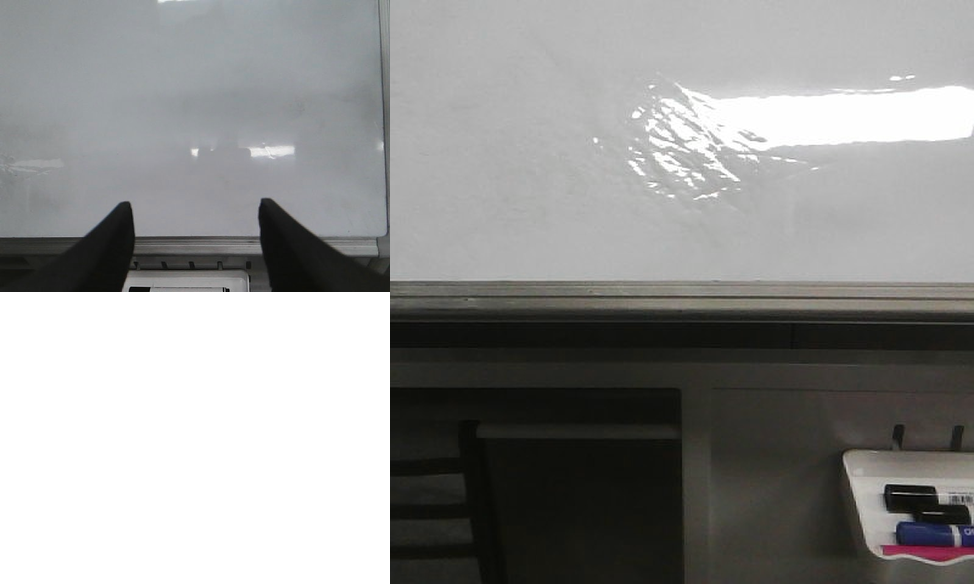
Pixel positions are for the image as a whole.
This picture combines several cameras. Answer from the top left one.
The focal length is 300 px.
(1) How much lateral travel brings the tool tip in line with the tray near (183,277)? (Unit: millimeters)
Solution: left 17
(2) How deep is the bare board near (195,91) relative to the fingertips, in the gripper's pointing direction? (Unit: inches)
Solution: 8.1
